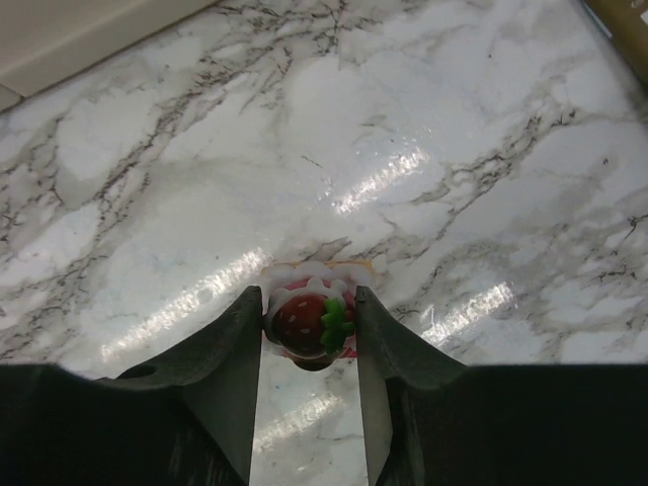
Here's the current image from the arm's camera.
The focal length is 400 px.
Estimate depth: the spot at pixel (619,131). In inches, please. Number only. 8.3
The red-pink strawberry toy at (307,322) — depth (inches)? Number only. 5.6
Of the spot at pixel (248,230) and the spot at pixel (508,439), which sits deeper in the scene? spot at pixel (248,230)
